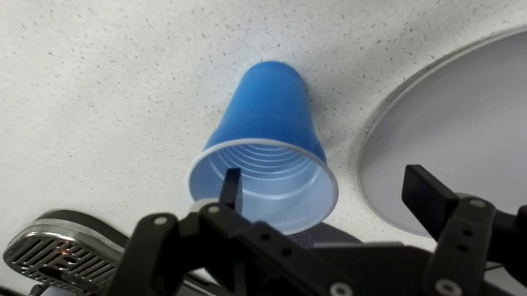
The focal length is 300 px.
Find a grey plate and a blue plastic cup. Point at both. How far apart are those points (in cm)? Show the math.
Grey plate: pixel (451, 126), depth ≈ 27.6 cm
Blue plastic cup: pixel (264, 142), depth ≈ 15.2 cm
Gap in the image plane ≈ 17.1 cm
Depth gap = 27.6 - 15.2 = 12.4 cm
Total distance = √(gap in the image plane² + depth gap²) = √(17.1² + 12.4²) = 21.1 cm
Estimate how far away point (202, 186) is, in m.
0.197
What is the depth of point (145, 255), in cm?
8.9
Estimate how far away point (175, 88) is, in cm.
27.6
